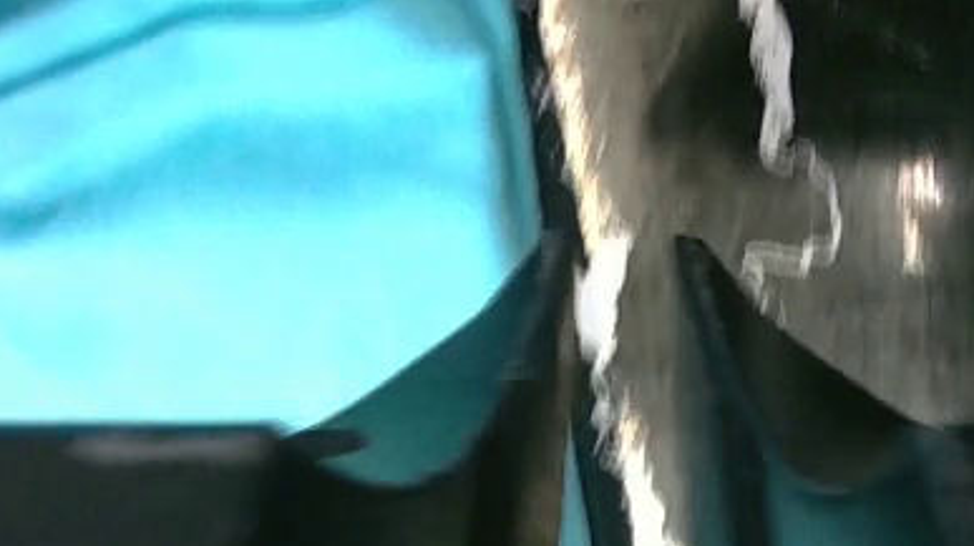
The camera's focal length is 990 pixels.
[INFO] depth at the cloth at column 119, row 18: 14.8 cm
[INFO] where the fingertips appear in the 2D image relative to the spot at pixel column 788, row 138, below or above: below
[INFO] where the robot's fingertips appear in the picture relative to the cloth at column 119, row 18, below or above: below
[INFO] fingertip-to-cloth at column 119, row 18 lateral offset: left 7.5 cm
